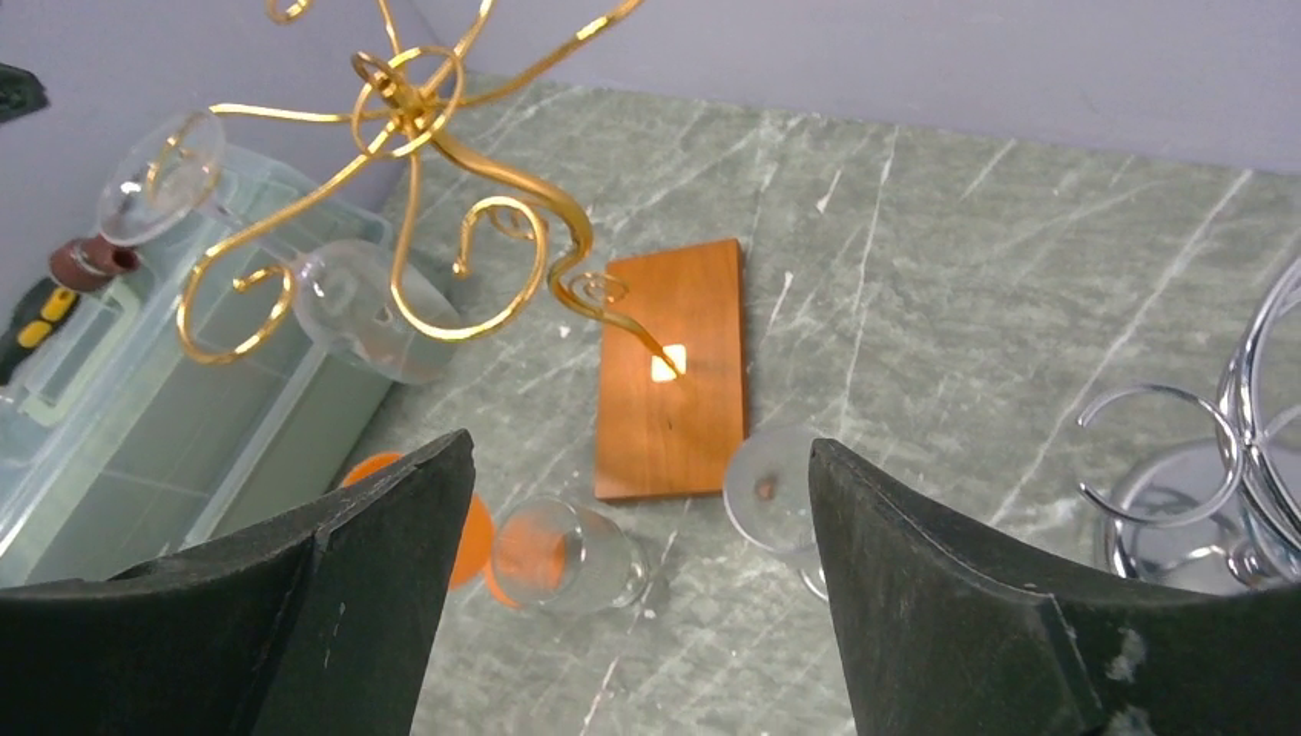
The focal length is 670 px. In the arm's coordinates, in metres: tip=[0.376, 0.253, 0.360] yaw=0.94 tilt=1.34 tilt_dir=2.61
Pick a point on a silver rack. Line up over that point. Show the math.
Silver rack: pixel (1212, 460)
Spot straight below the gripper: (851, 606)
Gap right in the picture ≈ 0.215 m
Gap up in the picture ≈ 0.069 m
Picture right, in the arm's axes = (cos(yaw), sin(yaw)) = (cos(0.94), sin(0.94)) = (0.590, 0.808)
Picture up, in the arm's axes = (-sin(yaw), cos(yaw)) = (-0.808, 0.590)
Move = gap right × picture right + gap up × picture up = 0.215 × (0.590, 0.808) + 0.069 × (-0.808, 0.590) = (0.071, 0.214) m
Goal = tip + move = (0.376, 0.253) + (0.071, 0.214) = (0.447, 0.467) m
Distance to move = √(0.071² + 0.214²) = 0.225 m
Already lined up (within 0.02 m)? 0.225 ≥ 0.02, so no
